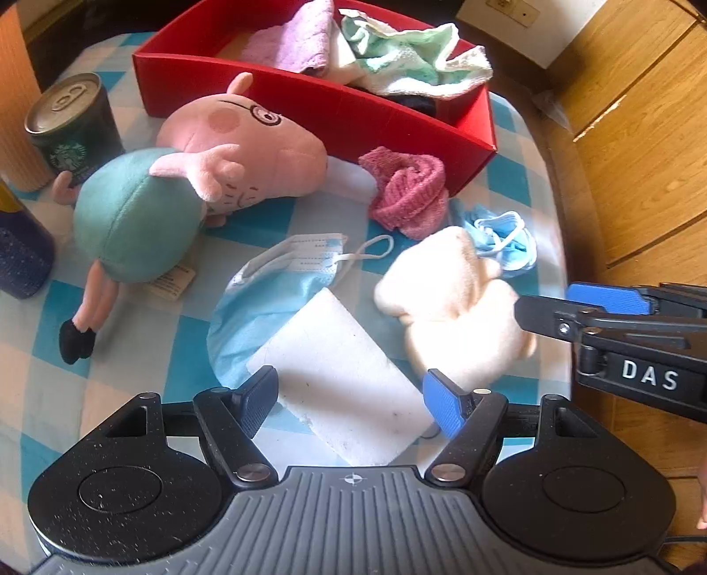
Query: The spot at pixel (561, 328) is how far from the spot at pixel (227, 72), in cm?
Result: The spot at pixel (227, 72) and the spot at pixel (561, 328) sit about 24.7 cm from each other.
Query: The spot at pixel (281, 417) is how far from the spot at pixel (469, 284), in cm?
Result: The spot at pixel (469, 284) and the spot at pixel (281, 417) sit about 13.4 cm from each other.
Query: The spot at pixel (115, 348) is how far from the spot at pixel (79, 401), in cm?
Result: The spot at pixel (79, 401) and the spot at pixel (115, 348) sit about 4.6 cm from each other.
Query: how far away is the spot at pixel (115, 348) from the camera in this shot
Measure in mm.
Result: Seen from the camera, the spot at pixel (115, 348) lies at a depth of 166 mm.
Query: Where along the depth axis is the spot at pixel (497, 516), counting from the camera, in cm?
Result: The depth of the spot at pixel (497, 516) is 4.5 cm.
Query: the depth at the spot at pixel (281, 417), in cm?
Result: The range from the camera to the spot at pixel (281, 417) is 18.5 cm.
